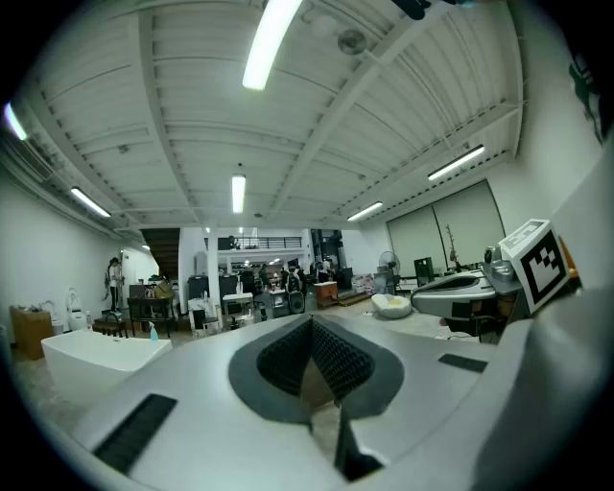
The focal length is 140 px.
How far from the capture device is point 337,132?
1.602m

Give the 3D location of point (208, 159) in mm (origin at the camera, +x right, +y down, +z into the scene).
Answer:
(-1459, -1233, 1684)

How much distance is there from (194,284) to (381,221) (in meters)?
6.301

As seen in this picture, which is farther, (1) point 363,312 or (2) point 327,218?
(2) point 327,218

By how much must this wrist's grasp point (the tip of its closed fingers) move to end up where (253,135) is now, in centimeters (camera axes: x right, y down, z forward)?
(-69.5, -141.0, 138.4)

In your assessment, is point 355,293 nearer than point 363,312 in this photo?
No

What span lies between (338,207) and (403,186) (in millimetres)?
1842

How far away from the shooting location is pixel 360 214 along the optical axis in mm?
3848

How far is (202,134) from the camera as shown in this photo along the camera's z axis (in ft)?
4.169

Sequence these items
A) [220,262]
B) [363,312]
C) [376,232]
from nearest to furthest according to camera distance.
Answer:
[363,312] < [376,232] < [220,262]

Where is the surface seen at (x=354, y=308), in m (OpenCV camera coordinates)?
(1.272, 1.798, 3.737)

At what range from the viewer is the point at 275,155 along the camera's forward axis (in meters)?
1.910

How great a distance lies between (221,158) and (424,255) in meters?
5.692

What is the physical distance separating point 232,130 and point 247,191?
143.2 centimetres

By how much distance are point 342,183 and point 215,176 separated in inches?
94.81

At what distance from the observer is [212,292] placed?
3081mm

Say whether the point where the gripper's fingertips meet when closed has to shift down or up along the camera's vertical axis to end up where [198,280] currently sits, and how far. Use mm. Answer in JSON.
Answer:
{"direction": "down", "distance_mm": 887}

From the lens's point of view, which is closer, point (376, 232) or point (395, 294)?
point (395, 294)

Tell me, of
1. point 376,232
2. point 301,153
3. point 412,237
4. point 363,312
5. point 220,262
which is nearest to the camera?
point 301,153

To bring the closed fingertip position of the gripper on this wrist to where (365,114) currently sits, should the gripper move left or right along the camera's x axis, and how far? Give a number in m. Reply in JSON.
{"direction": "right", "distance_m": 0.660}

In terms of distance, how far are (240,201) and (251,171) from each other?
23.59 inches

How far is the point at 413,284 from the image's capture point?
4.061 m

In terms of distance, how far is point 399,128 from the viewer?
1459mm

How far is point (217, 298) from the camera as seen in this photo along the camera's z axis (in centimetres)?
310.6

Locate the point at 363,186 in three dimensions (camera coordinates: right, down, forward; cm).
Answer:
(121.7, -129.3, 300.8)

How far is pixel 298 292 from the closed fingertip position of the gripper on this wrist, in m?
3.038

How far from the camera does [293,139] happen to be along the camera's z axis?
1662 mm
